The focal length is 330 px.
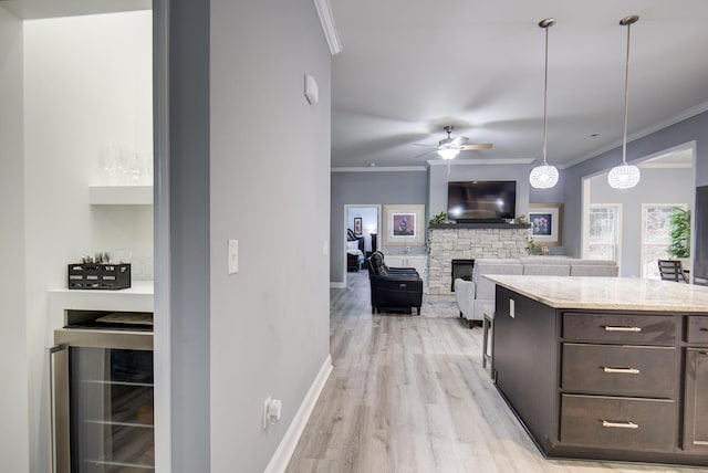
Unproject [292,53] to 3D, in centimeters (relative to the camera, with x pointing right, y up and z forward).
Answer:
(-34, 101, 184)

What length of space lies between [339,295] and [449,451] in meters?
4.94

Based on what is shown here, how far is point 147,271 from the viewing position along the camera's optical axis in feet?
5.61

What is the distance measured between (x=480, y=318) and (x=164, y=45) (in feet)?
14.3

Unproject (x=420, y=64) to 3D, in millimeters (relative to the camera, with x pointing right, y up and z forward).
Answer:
(648, 1667, 3238)

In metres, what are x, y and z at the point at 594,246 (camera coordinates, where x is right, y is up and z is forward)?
(5.62, -0.25, 7.80)

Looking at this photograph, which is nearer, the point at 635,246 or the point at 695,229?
the point at 695,229

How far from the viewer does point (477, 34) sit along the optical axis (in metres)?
2.74

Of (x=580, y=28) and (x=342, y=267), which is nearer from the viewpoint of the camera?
(x=580, y=28)

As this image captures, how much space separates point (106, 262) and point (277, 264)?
76cm

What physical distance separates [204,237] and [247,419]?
0.79m

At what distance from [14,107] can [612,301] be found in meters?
2.91

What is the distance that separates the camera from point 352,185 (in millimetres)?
8023

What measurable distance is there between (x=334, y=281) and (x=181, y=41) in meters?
6.99

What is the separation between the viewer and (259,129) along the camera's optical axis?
141cm

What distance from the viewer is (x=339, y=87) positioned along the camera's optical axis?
12.3ft

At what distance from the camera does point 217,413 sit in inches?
43.3

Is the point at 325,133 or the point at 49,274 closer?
the point at 49,274

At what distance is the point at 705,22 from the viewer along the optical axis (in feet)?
8.36

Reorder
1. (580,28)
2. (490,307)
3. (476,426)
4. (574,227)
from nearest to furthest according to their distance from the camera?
(476,426) → (580,28) → (490,307) → (574,227)

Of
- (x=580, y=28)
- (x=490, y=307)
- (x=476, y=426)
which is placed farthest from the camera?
(x=490, y=307)

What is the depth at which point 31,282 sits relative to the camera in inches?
53.4

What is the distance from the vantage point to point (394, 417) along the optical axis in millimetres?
2254
